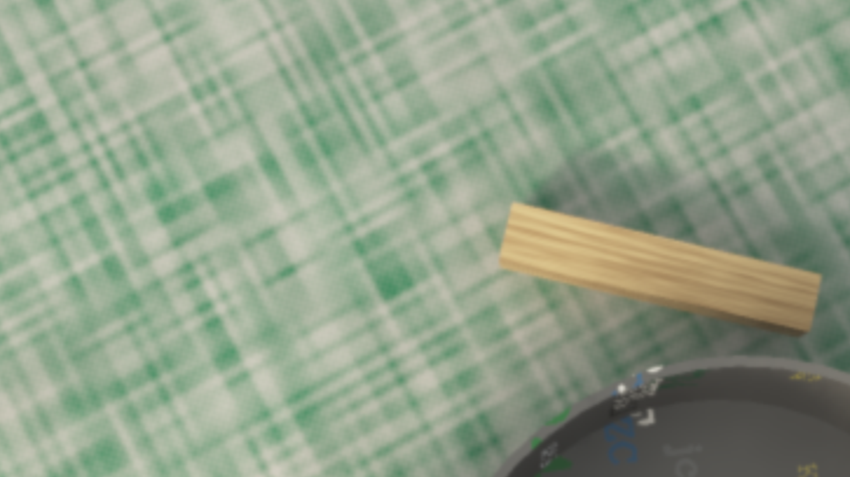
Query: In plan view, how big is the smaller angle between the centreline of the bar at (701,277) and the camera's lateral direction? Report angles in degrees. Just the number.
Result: 14
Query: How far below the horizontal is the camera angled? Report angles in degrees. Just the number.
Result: 82
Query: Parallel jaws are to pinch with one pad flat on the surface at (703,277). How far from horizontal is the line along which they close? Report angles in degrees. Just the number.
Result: 90
